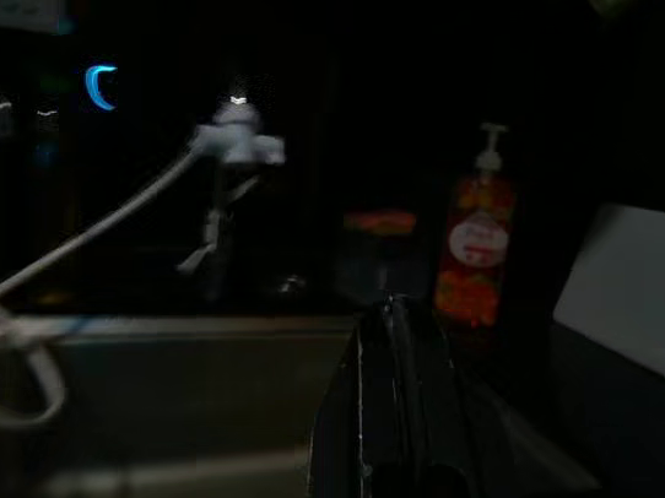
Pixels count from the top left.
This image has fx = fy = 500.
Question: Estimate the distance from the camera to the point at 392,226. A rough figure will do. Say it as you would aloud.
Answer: Six hundred eighty-one millimetres.

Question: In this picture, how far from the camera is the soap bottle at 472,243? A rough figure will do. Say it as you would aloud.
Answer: Six hundred thirty-seven millimetres.

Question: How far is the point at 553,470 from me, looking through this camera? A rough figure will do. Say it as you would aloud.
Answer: Four hundred two millimetres.

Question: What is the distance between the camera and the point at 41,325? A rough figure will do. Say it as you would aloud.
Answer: Five hundred sixty-six millimetres.

